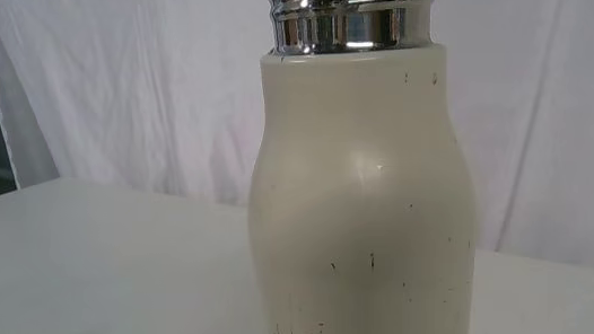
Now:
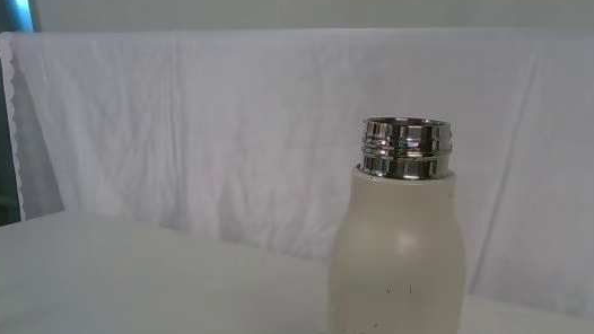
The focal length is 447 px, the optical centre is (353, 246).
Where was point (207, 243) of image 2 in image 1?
[199, 206]
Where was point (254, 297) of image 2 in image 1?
[241, 265]
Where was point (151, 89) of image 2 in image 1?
[126, 35]
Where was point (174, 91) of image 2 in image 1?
[149, 35]
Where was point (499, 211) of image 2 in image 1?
[531, 148]
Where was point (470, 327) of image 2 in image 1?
[495, 292]
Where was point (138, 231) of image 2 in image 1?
[127, 197]
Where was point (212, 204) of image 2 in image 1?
[204, 163]
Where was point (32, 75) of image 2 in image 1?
[4, 31]
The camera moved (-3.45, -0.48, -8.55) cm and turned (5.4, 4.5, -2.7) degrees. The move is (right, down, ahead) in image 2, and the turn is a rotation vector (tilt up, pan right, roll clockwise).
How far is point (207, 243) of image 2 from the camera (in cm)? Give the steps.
In image 1: (199, 206)
Lens distortion: small
Without the rotation = (199, 206) rotated by (-5.4, -4.5, 2.7) degrees = (161, 239)
Disparity in x = 161 - 207 = -46 px
Pixels from centre = 161 - 353 = -192 px
Depth = (focal length · move right - pixels from centre · move ahead) / disparity = (447 · (-3.45) - (-192) · (-8.55)) / (-46) = (-1542.15 - 1641.6) / (-46) = -3183.75 / (-46) = 69.2 cm
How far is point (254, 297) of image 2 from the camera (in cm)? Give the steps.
In image 1: (241, 265)
Lens distortion: small
Without the rotation = (241, 265) rotated by (-5.4, -4.5, 2.7) degrees = (200, 302)
Disparity in x = 200 - 254 = -54 px
Pixels from centre = 200 - 353 = -153 px
Depth = (focal length · move right - pixels from centre · move ahead) / disparity = (447 · (-3.45) - (-153) · (-8.55)) / (-54) = (-1542.15 - 1308.15) / (-54) = -2850.3 / (-54) = 52.8 cm
